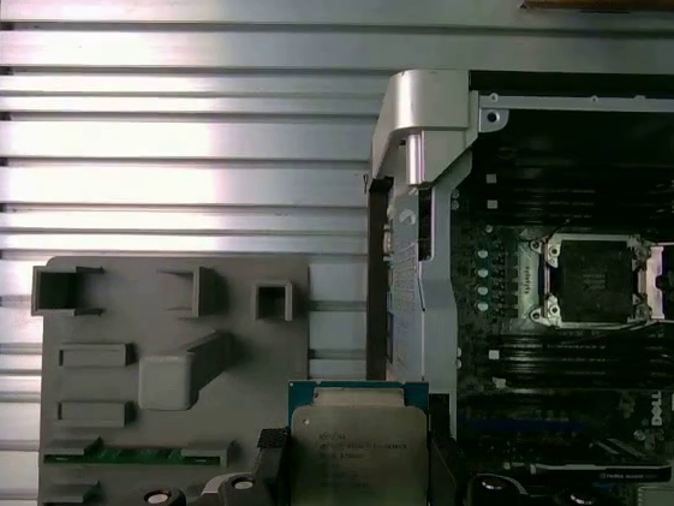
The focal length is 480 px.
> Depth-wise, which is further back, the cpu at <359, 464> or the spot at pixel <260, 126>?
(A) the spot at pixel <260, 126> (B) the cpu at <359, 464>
A
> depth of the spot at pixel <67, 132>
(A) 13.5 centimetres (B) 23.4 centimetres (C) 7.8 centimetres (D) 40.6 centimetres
D
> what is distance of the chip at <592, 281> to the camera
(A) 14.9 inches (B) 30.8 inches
A
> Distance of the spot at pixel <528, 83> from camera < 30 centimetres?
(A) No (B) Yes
B
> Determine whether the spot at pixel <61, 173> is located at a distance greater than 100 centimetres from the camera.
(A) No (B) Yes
A
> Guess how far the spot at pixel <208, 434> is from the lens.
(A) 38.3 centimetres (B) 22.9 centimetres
A
